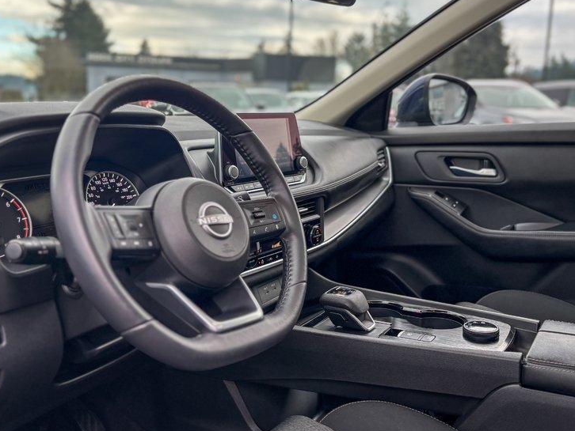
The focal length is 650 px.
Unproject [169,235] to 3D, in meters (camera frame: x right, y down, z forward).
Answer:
(-0.22, 0.04, 1.19)

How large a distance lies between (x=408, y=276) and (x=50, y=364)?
172cm

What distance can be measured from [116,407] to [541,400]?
132 centimetres

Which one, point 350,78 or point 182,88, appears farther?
point 350,78

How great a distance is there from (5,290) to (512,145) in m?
2.13

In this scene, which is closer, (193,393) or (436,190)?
(193,393)

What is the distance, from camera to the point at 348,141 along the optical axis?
2684mm

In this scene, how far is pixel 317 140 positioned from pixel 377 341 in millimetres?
1004

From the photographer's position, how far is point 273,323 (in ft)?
4.20

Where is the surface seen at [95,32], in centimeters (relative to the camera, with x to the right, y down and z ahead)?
(-466, -445, 1543)

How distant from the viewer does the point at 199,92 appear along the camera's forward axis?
4.41ft

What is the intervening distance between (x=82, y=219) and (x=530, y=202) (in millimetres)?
2163

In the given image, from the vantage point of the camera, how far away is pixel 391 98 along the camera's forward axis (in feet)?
9.55

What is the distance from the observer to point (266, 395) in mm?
1952

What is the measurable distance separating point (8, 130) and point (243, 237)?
550 mm

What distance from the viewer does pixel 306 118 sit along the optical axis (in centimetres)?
293

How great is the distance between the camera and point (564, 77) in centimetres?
1230

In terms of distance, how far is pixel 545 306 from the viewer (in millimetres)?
2255

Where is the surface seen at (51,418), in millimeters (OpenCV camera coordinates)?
(-735, 635, 2010)

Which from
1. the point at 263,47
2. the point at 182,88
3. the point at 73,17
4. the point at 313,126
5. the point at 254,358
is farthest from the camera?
the point at 73,17

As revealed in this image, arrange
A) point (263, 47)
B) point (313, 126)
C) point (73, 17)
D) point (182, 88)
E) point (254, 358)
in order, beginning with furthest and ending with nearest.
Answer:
point (73, 17), point (263, 47), point (313, 126), point (254, 358), point (182, 88)

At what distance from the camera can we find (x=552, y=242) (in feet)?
8.42
